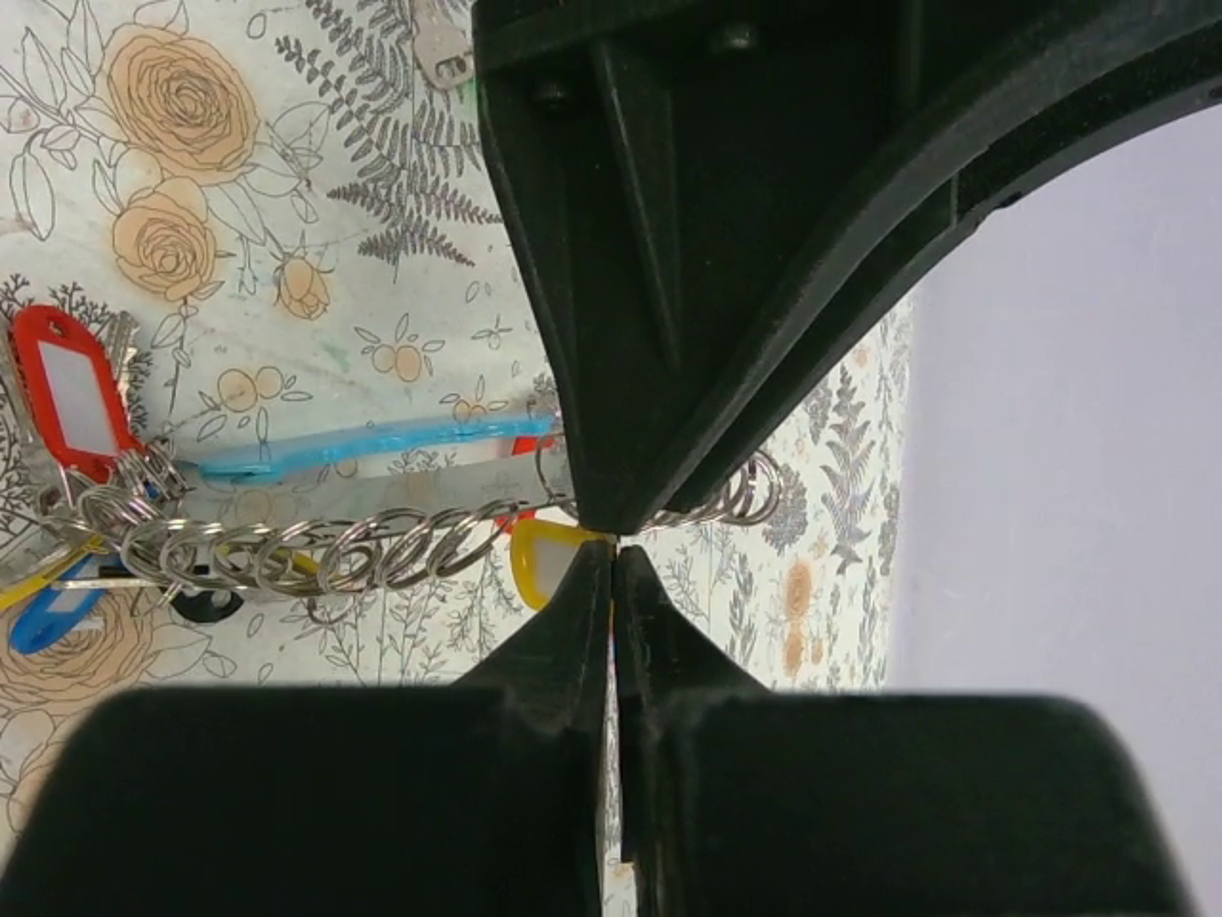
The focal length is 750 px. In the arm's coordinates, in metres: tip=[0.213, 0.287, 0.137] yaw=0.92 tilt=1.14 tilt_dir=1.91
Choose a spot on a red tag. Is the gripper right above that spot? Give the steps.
Red tag: at (73, 400)
Where the gripper would land: (317, 525)
Gap right in the picture ≈ -0.061 m
Gap up in the picture ≈ 0.034 m
Picture right, in the arm's axes = (cos(yaw), sin(yaw)) = (cos(0.92), sin(0.92)) = (0.606, 0.796)
Picture up, in the arm's axes = (-sin(yaw), cos(yaw)) = (-0.796, 0.606)
Move = gap right × picture right + gap up × picture up = -0.061 × (0.606, 0.796) + 0.034 × (-0.796, 0.606) = (-0.064, -0.028) m
Target = tip + move = (0.213, 0.287) + (-0.064, -0.028) = (0.149, 0.259) m
Length of the move = √((-0.064)² + (-0.028)²) = 0.070 m
Lined up (within 0.02 m)? 0.070 ≥ 0.02, so no
